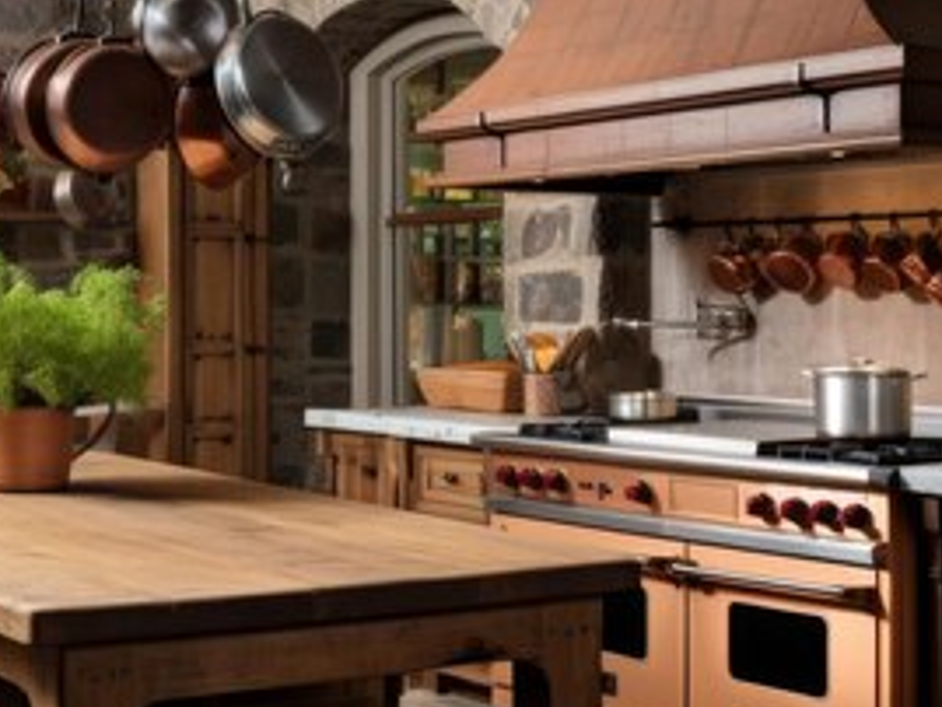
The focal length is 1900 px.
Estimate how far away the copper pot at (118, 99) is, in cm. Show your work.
Opposite edges: (108, 40), (108, 175)
Physical size ≈ 30.1 cm
Apparent size = 175 - 40 = 135 px
Distance = focal length · physical size / apparent size = 1900 · 30.1 / 135 = 423.6 cm
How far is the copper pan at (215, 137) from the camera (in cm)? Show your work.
Opposite edges: (182, 86), (240, 179)
Physical size ≈ 24.5 cm
Apparent size = √((240 - 182)² + (179 - 86)²) = 110 px
Distance = focal length · physical size / apparent size = 1900 · 24.5 / 110 = 423.2 cm
